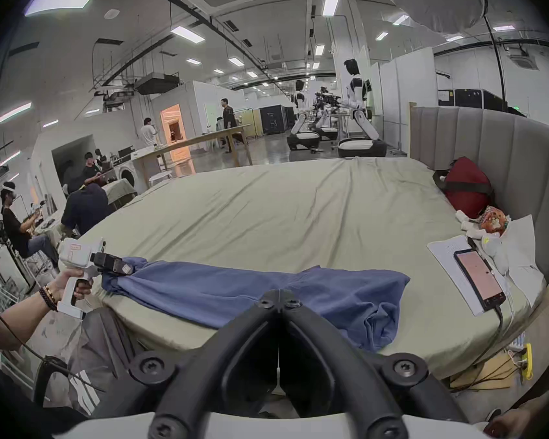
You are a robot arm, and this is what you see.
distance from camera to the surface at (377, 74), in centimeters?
~273.2 centimeters
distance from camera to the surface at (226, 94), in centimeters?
~683.4 centimeters
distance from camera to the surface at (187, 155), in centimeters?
~668.4 centimeters
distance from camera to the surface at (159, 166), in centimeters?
~278.0 centimeters
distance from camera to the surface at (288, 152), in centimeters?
~395.0 centimeters
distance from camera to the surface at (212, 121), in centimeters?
~680.5 centimeters
